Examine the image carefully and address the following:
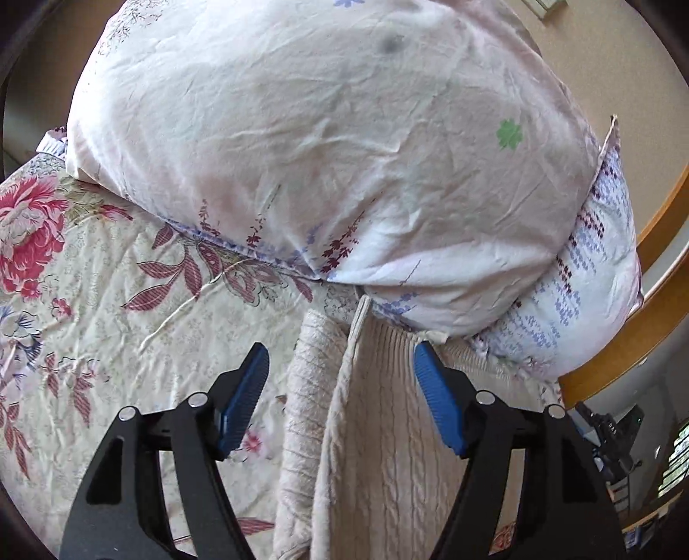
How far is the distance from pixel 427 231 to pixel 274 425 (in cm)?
16.7

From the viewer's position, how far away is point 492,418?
0.201ft

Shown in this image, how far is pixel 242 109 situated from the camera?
0.11 meters

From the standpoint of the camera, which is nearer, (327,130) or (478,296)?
(327,130)

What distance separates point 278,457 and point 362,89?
0.22m

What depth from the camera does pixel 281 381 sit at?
0.549ft

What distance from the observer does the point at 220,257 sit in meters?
0.20

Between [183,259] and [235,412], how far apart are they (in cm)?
14.6

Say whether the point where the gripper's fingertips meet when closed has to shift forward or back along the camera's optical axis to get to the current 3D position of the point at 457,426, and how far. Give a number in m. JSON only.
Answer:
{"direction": "back", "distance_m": 0.064}

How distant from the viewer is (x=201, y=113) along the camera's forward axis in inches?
4.38

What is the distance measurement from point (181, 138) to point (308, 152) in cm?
7.9

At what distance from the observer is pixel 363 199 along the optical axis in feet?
0.53

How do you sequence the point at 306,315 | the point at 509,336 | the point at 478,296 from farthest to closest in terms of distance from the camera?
the point at 509,336 → the point at 478,296 → the point at 306,315

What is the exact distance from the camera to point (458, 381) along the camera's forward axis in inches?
3.28

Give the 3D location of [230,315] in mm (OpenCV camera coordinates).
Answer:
(-79, 24, 174)

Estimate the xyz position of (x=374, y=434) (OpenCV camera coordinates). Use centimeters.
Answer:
(2.3, 11.0, 16.7)

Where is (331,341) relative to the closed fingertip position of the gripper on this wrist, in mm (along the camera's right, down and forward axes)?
(-8, 8, 54)

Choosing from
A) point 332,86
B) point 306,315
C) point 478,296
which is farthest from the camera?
point 478,296

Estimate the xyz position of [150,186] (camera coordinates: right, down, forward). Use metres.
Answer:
(-0.134, -0.066, 0.139)

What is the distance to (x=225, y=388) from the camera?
7.7 centimetres

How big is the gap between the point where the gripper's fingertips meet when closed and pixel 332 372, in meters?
0.05

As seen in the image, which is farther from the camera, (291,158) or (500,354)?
(500,354)

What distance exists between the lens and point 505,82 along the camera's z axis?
0.381 ft

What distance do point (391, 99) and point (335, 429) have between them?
0.20 meters

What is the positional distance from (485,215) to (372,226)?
8.8 cm

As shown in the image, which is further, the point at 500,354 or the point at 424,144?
the point at 500,354

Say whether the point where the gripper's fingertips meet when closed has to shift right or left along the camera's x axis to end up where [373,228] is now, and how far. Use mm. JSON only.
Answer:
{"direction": "right", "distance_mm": 22}
